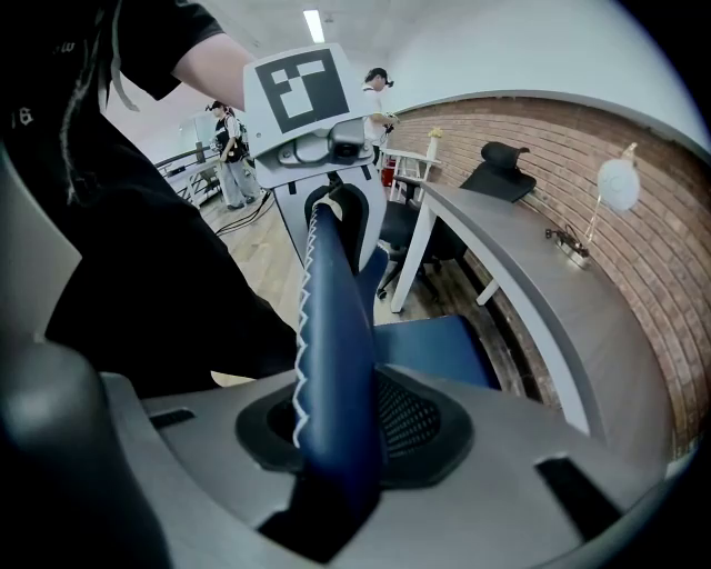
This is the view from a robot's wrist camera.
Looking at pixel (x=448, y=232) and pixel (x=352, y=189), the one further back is pixel (x=448, y=232).
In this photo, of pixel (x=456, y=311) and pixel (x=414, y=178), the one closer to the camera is pixel (x=456, y=311).
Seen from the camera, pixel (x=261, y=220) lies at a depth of 181.6cm.
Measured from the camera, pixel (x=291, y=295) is 108.3cm away.
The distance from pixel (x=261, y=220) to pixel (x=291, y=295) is 132.1cm.
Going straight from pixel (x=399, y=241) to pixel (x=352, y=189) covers 71.6cm.
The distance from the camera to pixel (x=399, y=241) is 81.5cm.
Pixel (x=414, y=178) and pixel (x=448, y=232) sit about 115.5cm from each other.
